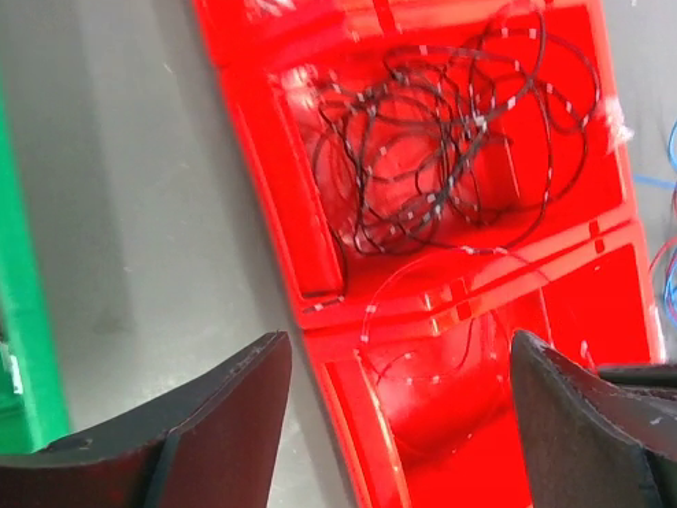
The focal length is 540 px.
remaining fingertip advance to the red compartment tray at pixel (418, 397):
6.7 cm
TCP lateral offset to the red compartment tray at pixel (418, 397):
right: 1.3 cm
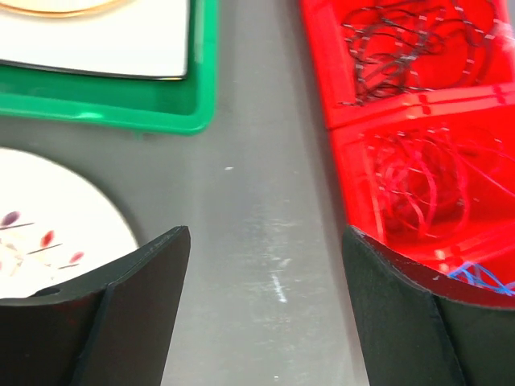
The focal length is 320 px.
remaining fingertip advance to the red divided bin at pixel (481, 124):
16.5 cm
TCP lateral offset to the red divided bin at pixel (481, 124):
right: 21.0 cm
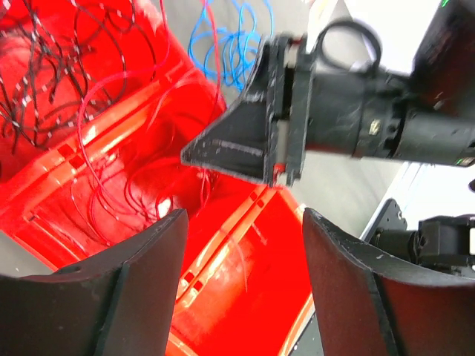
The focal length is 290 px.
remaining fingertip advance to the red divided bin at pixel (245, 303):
1.9 cm
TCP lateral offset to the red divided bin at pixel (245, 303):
right: 0.3 cm
